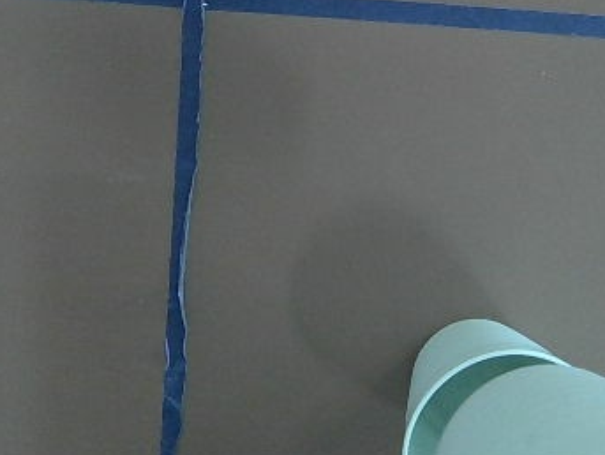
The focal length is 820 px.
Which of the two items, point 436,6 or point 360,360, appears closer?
point 436,6

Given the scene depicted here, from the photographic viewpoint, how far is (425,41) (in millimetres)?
351

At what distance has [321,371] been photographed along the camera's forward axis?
1.234 ft

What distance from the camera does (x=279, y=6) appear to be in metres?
0.353

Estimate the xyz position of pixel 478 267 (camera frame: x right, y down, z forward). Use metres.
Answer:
(0.079, 0.018, 0.364)

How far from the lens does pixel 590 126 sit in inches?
13.83

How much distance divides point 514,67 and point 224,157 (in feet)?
0.438

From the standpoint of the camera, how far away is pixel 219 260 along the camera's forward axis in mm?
371

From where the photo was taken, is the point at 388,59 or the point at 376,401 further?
the point at 376,401

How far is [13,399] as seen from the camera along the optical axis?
1.269 feet

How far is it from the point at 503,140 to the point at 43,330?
221 millimetres

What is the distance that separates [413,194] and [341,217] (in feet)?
0.111

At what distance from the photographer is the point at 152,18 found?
1.171 ft

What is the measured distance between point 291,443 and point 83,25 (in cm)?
20.7

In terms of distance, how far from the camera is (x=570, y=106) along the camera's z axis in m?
0.351

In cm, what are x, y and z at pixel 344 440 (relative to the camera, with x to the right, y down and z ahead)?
(2.0, 9.6, 38.0)

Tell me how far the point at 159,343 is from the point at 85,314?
3.5cm

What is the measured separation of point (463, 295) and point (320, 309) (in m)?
0.064

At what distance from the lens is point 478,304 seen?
36.7cm

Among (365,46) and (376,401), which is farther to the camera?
(376,401)

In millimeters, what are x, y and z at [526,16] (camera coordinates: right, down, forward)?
(98, -92, 346)
